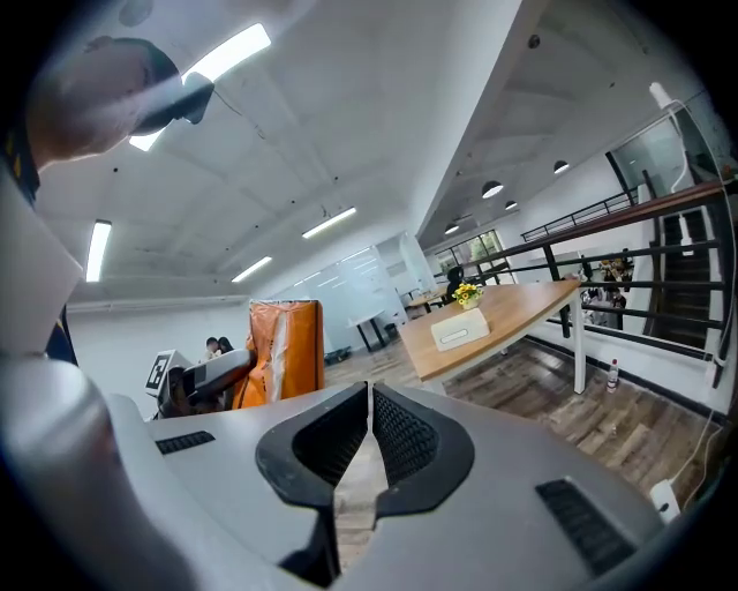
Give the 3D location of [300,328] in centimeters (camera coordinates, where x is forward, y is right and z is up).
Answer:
(17.2, -7.4, -3.3)

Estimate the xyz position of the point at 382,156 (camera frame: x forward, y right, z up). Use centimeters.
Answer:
(290.3, 21.6, 276.1)

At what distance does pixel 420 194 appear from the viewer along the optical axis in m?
2.831

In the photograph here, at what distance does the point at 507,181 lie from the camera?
4482 mm

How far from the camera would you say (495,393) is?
1124mm

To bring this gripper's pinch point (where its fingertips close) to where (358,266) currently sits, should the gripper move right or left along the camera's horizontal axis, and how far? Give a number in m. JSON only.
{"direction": "left", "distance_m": 0.332}

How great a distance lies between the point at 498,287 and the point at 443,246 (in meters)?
5.893

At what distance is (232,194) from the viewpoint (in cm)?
229.7

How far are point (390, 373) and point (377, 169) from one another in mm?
3931

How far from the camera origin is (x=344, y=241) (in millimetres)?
4397

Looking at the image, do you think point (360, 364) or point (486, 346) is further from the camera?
point (360, 364)

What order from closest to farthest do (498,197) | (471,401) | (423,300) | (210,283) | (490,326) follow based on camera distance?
1. (490,326)
2. (471,401)
3. (423,300)
4. (210,283)
5. (498,197)

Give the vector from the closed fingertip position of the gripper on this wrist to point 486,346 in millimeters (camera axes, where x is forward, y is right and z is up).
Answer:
(502, 464, -149)

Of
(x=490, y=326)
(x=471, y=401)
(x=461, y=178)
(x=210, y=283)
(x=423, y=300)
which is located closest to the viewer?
(x=490, y=326)

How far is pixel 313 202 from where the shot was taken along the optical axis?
355.0 centimetres

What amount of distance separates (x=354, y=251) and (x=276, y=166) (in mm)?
2584

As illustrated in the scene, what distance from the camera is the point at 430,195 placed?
2.469 meters

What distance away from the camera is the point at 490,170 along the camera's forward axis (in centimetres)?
391.4

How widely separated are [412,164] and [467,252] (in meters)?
5.228

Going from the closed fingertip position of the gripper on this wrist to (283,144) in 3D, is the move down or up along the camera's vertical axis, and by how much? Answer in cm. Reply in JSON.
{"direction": "up", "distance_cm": 229.2}

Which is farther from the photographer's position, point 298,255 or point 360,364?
point 298,255

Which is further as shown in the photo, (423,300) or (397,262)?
(397,262)

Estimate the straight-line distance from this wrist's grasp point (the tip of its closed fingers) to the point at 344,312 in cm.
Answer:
443.0

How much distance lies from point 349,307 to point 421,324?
3231mm

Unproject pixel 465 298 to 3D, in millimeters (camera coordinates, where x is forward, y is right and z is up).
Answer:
(1068, 618, -14)

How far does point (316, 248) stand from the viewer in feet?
14.719

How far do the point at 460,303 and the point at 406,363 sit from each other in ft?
5.692
